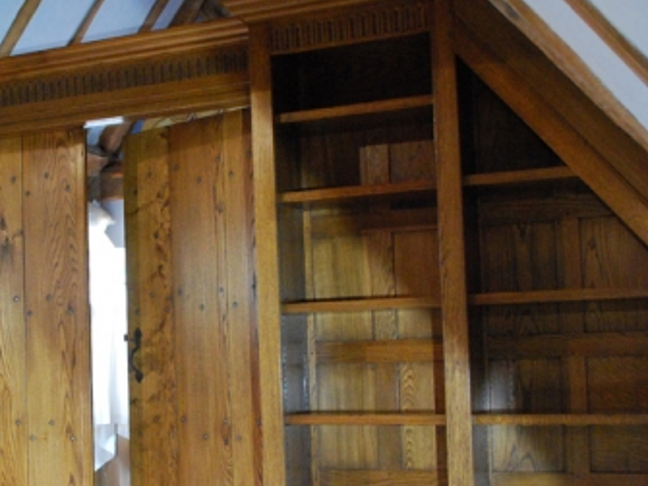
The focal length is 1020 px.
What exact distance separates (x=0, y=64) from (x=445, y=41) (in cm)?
182

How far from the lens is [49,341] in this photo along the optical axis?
4.02m

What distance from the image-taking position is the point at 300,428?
3615mm

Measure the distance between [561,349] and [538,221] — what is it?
428mm

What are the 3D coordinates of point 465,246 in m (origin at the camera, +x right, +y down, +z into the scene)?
(0.44, 0.01, 3.26)

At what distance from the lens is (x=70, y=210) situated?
402 centimetres

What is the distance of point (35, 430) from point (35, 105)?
4.30 ft

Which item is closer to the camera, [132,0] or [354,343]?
[354,343]

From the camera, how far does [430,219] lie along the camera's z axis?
11.9ft

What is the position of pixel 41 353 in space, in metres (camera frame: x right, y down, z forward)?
(-1.14, 0.44, 4.02)

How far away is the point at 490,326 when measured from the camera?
11.6 ft

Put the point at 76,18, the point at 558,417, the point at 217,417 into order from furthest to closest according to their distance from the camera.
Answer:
1. the point at 76,18
2. the point at 217,417
3. the point at 558,417

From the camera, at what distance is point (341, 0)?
11.1 feet

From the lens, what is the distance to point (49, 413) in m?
3.98

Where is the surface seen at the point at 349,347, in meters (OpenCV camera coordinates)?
(0.09, 0.37, 3.66)

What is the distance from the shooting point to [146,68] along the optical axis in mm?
3867

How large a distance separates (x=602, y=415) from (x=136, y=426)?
1802 mm

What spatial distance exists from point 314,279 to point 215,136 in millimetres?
685

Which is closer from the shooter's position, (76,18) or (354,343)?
(354,343)

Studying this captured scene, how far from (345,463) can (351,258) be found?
2.42 ft

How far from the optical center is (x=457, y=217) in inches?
128

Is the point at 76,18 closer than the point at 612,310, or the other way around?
the point at 612,310

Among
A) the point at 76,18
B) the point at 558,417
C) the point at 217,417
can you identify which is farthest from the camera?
the point at 76,18
